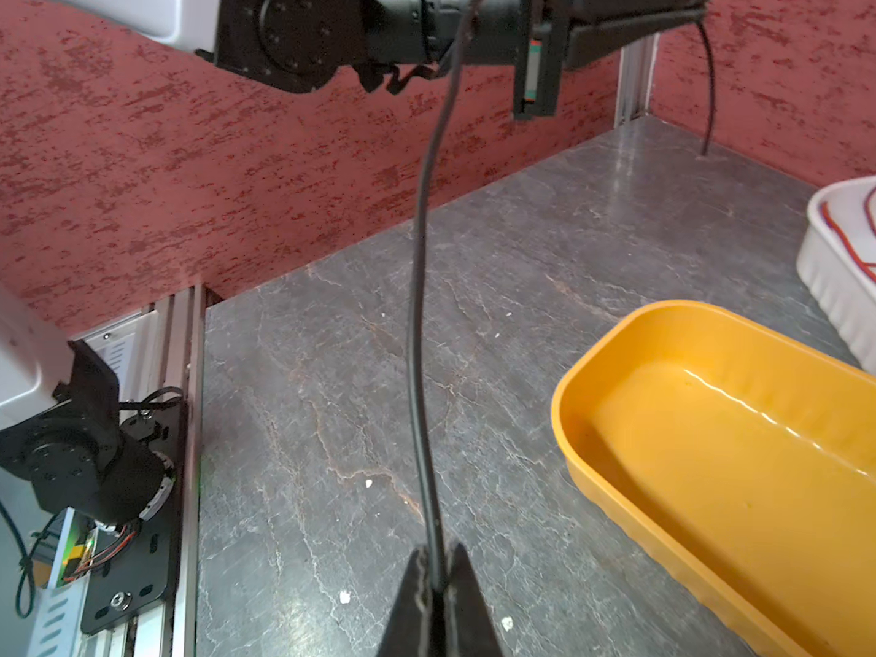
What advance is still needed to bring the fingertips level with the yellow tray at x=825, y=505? 5.0 inches
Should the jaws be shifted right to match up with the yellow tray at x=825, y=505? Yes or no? yes
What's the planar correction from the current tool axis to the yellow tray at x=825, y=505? 10.1 inches right and 4.9 inches down
